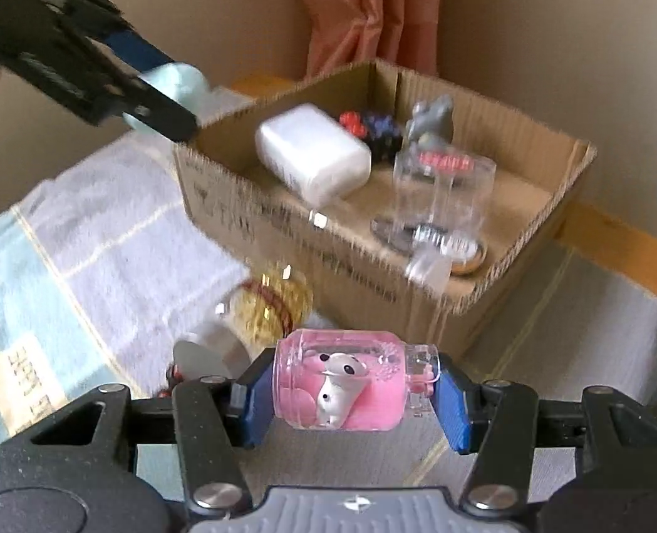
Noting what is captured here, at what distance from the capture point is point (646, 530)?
41mm

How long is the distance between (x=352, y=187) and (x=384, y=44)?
490mm

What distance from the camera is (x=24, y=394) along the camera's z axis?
0.889 ft

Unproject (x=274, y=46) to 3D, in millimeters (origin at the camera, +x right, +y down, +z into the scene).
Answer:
(-106, -414, 809)

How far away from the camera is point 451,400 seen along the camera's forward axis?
10.5 cm

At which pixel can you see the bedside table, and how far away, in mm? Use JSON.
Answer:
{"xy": [617, 237], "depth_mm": 375}

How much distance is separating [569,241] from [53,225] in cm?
47.2

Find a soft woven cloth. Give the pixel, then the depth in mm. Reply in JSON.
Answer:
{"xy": [122, 199], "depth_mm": 409}

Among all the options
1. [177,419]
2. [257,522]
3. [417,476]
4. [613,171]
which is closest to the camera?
[257,522]

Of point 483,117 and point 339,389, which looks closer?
point 339,389

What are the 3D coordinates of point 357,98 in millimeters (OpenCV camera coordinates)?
(30, -178, 472)

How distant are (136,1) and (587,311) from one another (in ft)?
2.323

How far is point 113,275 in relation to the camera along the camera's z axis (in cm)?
34.7

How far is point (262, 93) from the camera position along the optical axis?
553mm

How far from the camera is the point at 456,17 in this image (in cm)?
88.7

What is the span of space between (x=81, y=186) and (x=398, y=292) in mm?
355

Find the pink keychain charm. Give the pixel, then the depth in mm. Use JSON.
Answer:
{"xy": [351, 381], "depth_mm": 118}

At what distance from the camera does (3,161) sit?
22.15 inches

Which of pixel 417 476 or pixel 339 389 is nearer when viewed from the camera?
pixel 339 389

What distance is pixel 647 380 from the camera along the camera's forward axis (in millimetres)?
276
